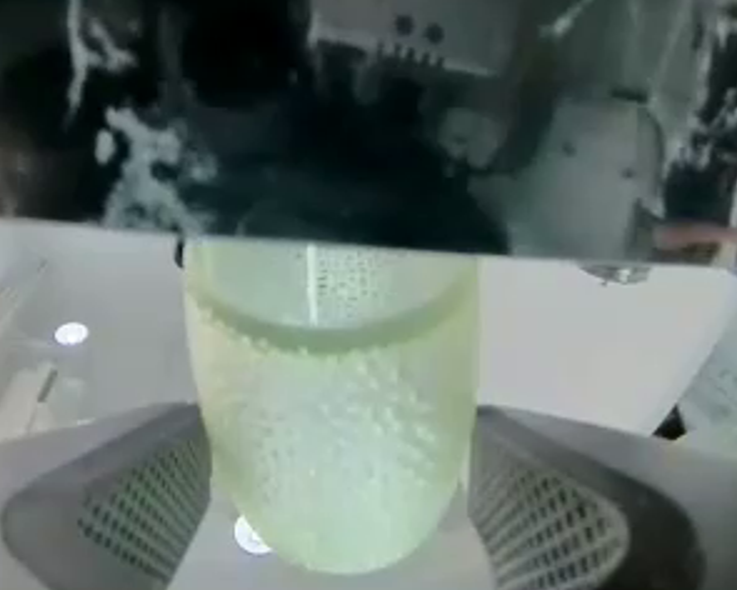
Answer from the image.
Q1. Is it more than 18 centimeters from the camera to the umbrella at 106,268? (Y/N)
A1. This photo doesn't show any umbrella.

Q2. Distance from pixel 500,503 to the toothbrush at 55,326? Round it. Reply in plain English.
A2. I can't tell, because I don't see any toothbrush.

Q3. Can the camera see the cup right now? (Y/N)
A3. Y

